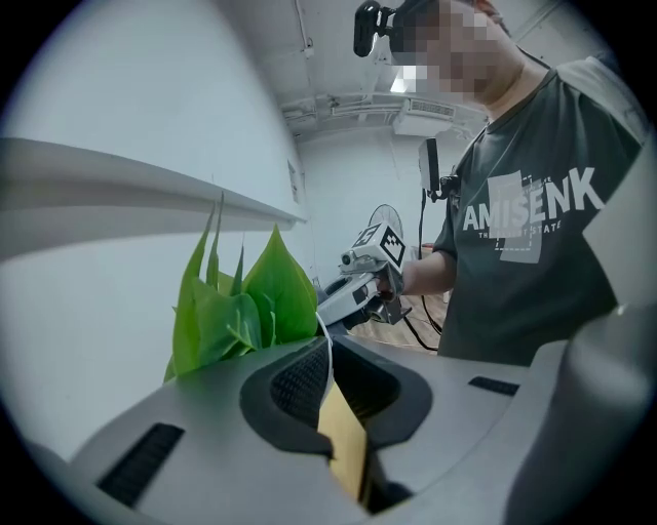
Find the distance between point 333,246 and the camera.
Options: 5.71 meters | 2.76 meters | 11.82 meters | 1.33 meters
2.76 meters
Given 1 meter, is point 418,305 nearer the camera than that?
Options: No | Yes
No
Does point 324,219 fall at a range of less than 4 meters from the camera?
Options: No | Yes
Yes
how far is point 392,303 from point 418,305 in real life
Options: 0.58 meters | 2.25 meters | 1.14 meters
2.25 meters
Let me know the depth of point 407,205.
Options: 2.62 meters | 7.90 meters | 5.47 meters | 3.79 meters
2.62 meters
